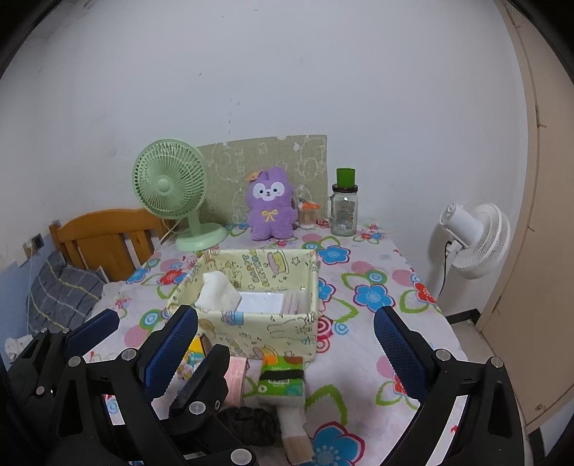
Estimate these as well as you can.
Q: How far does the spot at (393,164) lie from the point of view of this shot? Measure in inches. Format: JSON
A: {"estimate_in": 25.4}
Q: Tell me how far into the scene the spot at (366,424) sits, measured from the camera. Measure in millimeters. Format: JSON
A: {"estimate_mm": 182}
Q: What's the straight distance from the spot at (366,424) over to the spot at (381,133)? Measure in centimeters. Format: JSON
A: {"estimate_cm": 74.0}
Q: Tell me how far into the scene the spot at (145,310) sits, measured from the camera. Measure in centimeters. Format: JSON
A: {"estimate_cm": 37.8}
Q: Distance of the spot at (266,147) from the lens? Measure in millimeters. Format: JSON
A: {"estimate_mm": 641}
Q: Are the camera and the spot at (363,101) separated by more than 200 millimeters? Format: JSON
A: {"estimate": true}
